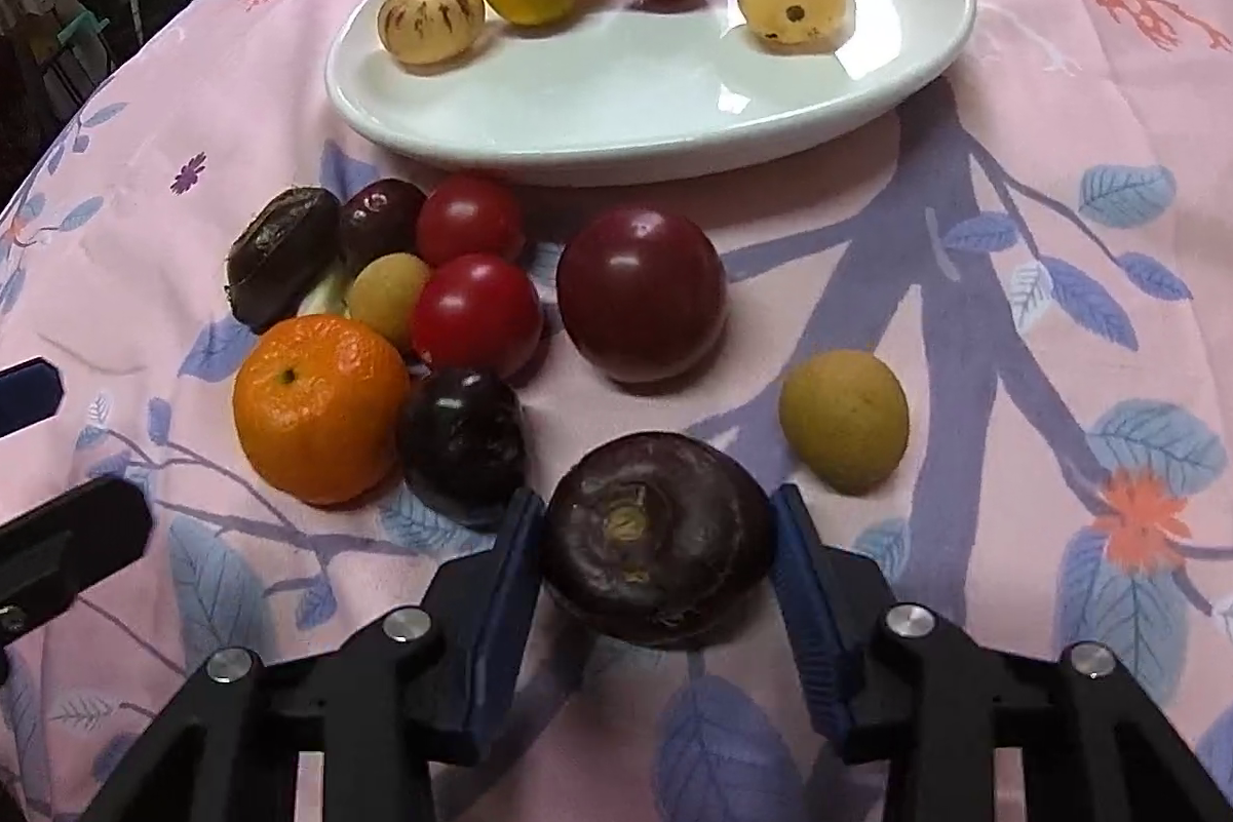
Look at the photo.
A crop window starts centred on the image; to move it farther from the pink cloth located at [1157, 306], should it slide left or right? Left
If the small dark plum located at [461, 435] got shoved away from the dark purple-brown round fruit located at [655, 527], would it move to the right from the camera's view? No
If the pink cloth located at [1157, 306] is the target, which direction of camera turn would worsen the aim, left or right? Left
